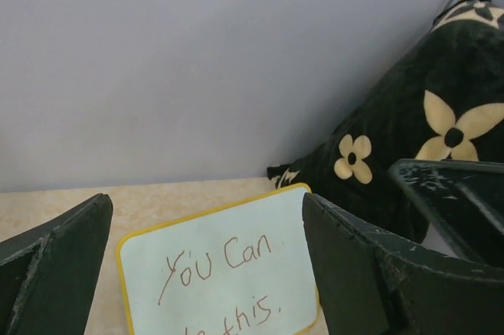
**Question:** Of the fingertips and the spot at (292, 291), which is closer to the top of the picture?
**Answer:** The fingertips

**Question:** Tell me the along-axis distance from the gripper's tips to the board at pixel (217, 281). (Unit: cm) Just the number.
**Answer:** 10.3

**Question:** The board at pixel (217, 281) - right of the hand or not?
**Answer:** Yes

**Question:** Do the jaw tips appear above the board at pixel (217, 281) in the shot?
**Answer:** Yes

